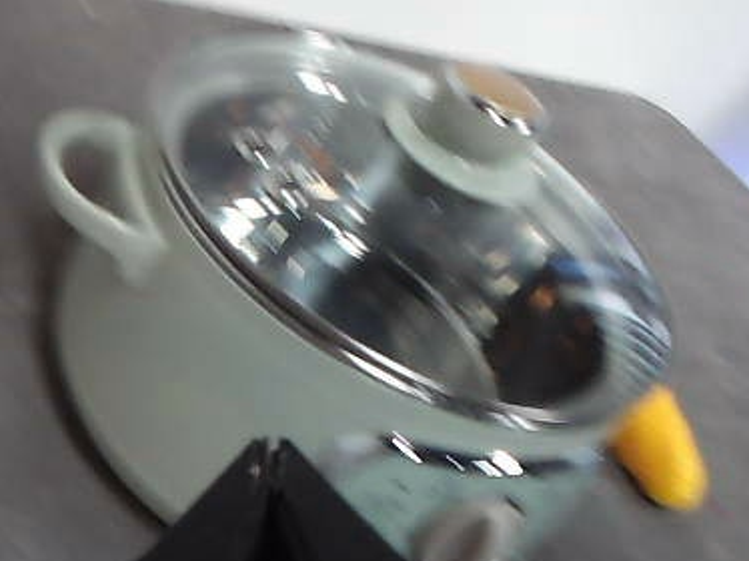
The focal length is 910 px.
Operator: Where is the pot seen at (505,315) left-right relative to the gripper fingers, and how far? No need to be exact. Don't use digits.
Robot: right: twelve centimetres
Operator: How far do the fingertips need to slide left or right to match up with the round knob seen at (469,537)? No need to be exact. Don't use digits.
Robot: right: seven centimetres
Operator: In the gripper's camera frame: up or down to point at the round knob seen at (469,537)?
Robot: down
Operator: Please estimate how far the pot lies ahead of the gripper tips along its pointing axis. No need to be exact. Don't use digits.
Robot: thirty-two centimetres
